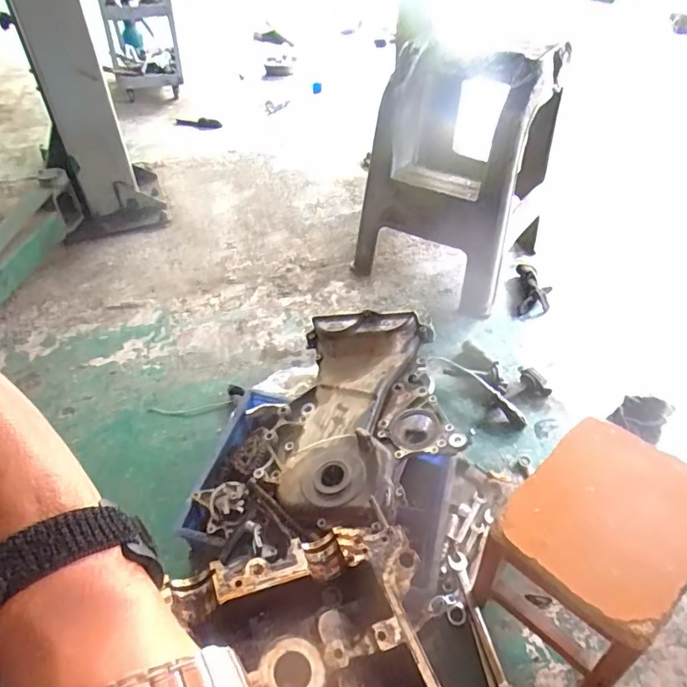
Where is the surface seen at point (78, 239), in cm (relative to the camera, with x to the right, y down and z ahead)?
(-80.5, -31.6, 155.6)

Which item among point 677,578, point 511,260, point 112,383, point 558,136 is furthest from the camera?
point 511,260

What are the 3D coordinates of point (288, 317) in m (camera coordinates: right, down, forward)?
(-0.147, -0.070, 1.379)

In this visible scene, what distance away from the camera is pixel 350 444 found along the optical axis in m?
0.830

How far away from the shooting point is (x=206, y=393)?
3.994 ft

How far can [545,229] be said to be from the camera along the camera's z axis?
151.8 cm

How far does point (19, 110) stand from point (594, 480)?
277.0cm

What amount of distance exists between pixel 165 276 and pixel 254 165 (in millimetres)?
852

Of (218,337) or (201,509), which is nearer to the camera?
(201,509)

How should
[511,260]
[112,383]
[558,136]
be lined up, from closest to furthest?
[112,383] < [558,136] < [511,260]

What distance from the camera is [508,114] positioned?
1127 millimetres

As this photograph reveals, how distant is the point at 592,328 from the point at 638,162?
1.549ft

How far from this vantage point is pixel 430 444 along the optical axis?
798mm

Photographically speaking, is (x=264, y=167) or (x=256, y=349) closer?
(x=256, y=349)

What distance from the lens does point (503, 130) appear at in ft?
3.770

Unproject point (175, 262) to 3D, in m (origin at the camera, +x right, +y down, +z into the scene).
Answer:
(-0.508, -0.244, 1.544)

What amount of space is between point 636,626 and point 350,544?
1.471 feet

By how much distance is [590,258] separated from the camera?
4.949ft

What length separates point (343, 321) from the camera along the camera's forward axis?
97.8 centimetres

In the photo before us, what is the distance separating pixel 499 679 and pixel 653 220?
1239 millimetres

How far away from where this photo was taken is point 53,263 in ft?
5.109

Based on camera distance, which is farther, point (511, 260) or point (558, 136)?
point (511, 260)

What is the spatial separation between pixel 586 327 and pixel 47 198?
1.670 meters
